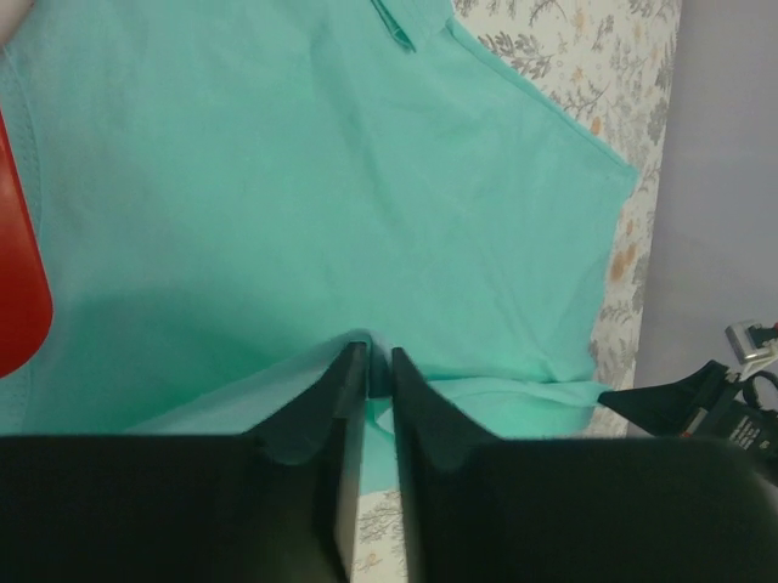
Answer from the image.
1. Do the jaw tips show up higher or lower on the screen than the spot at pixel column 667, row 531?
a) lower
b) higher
b
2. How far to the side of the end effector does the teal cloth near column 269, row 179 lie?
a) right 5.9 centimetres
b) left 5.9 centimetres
b
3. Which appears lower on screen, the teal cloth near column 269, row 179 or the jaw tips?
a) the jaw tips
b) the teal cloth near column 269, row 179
a
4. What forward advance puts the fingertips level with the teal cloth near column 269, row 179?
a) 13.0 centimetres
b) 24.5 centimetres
a
